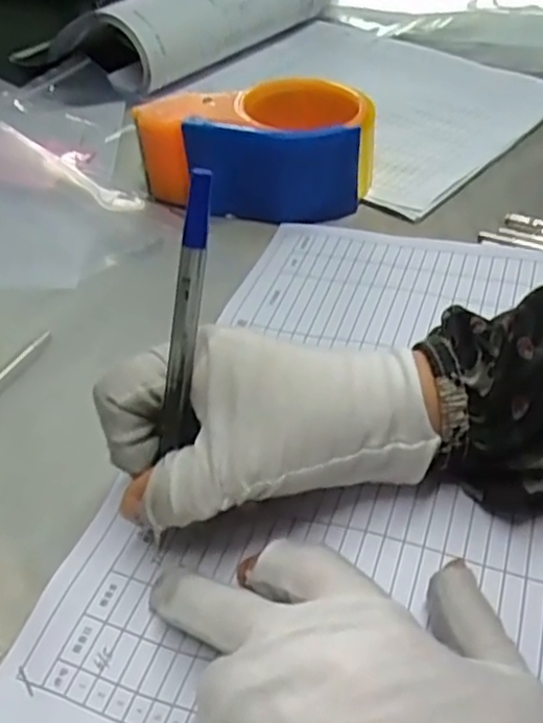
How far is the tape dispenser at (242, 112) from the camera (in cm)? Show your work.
Edge pixels: (138, 141), (374, 135)
Actual size ≈ 14.8 cm
Apparent size = sqrt((374 - 138)^2 + (141 - 135)^2) = 236 px
Focal length ≈ 680 px
Depth = focal length * actual size / apparent size = 680 * 14.8 / 236 = 42.6 cm
